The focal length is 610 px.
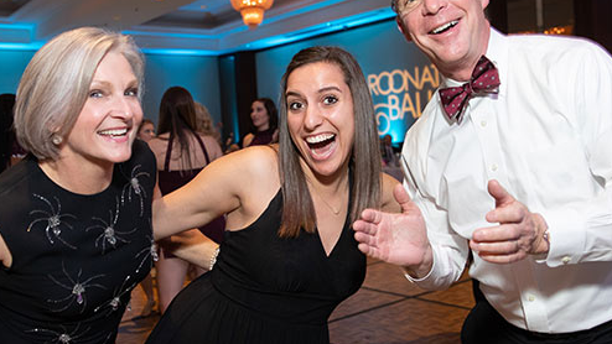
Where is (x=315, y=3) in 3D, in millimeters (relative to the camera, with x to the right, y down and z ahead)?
(187, -3391, 12095)

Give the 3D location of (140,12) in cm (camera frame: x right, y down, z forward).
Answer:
(-309, -297, 1133)

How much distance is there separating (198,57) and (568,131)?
614 inches

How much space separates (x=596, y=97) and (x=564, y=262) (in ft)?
1.36

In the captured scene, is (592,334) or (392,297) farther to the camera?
(392,297)

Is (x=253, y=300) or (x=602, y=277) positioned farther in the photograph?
(x=253, y=300)

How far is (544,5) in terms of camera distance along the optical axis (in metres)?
9.41

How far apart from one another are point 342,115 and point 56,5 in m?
11.0

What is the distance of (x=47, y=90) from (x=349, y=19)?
37.2 ft

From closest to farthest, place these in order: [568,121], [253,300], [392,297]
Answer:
[568,121], [253,300], [392,297]

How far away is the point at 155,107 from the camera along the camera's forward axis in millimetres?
15536

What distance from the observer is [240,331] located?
1.83 meters

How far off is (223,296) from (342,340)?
1916mm

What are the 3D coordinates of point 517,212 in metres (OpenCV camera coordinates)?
(0.41, 0.08, 1.19)

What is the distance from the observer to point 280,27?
13.4 meters

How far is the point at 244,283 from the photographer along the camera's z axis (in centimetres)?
186

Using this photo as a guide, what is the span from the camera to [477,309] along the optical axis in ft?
5.88

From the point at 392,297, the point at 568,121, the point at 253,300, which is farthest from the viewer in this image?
the point at 392,297

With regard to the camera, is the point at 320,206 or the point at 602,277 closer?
the point at 602,277

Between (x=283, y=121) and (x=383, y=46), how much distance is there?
11.3 meters

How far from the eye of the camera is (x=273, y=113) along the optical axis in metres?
5.50

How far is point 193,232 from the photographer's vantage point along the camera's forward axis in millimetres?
2178

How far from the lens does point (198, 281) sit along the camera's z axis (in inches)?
79.9
